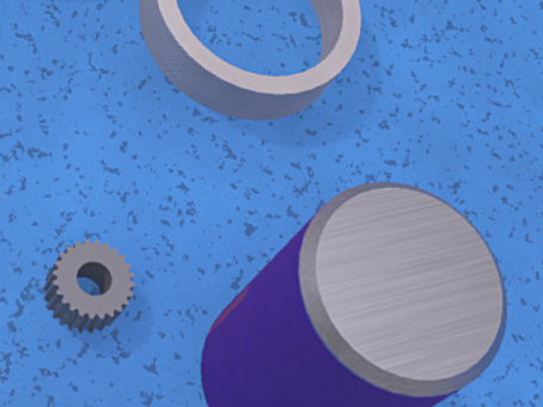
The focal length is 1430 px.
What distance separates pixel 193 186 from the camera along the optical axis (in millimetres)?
578

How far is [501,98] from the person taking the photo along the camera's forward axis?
653 millimetres

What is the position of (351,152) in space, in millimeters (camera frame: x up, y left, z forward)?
(22, -34, 612)

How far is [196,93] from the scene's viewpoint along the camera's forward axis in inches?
23.23

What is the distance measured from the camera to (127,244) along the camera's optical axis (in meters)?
0.56

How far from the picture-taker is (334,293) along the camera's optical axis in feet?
1.48

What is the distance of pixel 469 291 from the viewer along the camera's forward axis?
471 millimetres

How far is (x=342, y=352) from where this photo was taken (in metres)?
0.45

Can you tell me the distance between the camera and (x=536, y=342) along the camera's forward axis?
606 millimetres

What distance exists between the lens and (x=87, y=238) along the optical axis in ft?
1.81
